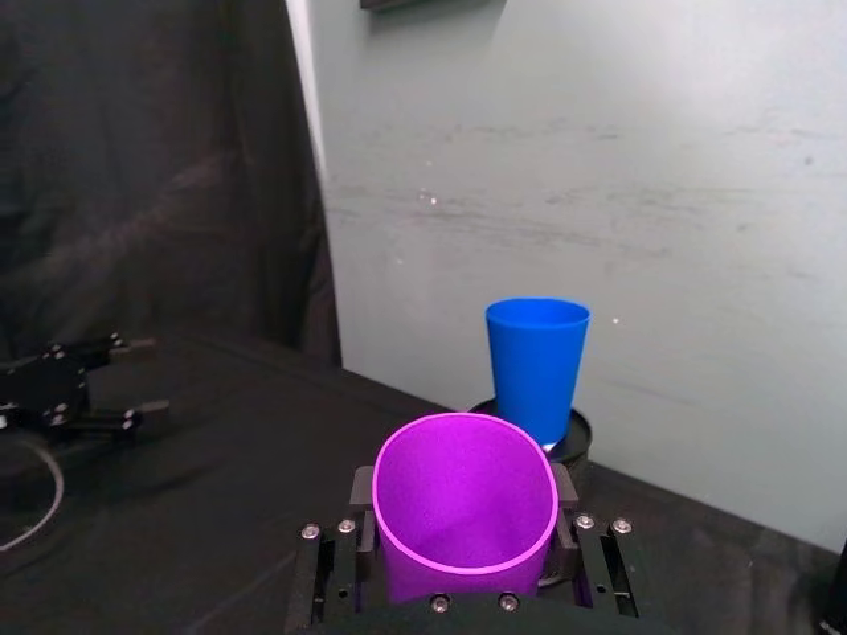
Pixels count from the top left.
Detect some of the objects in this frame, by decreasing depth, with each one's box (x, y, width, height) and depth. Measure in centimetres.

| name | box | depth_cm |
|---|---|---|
| black round container | [471, 400, 122, 95] | 31.6 |
| blue cup | [486, 298, 104, 149] | 29.5 |

